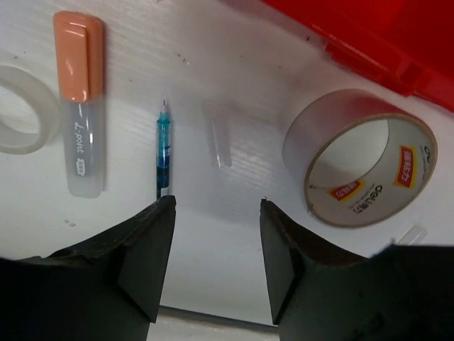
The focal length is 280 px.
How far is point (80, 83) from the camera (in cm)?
15.5
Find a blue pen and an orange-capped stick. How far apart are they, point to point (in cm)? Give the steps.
Blue pen: at (162, 153), depth ≈ 19.2 cm
Orange-capped stick: at (79, 106), depth ≈ 16.4 cm
Offset in the image plane ≈ 5.0 cm
Depth offset = 19.2 - 16.4 = 2.8 cm
Straight-line distance = √(offset in the image plane² + depth offset²) = √(5.0² + 2.8²) = 5.7 cm
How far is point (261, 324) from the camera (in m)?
0.324
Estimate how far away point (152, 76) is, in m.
0.171
